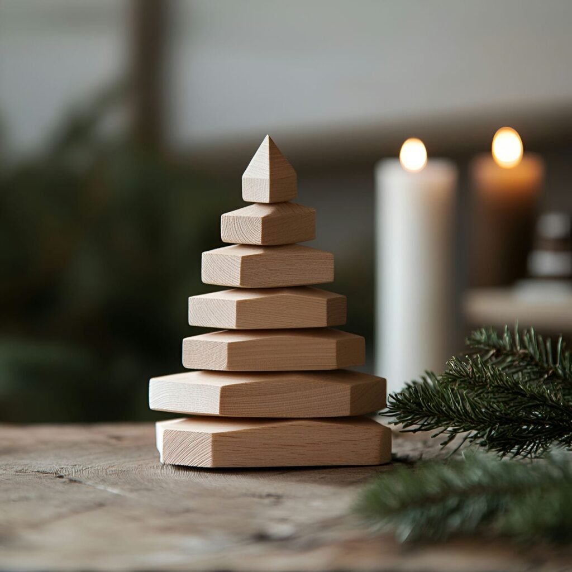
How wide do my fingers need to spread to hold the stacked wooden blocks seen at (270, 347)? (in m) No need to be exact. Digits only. 0.11
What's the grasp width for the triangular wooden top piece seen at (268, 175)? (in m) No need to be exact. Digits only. 0.03
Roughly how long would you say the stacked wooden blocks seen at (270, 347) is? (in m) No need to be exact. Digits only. 0.16
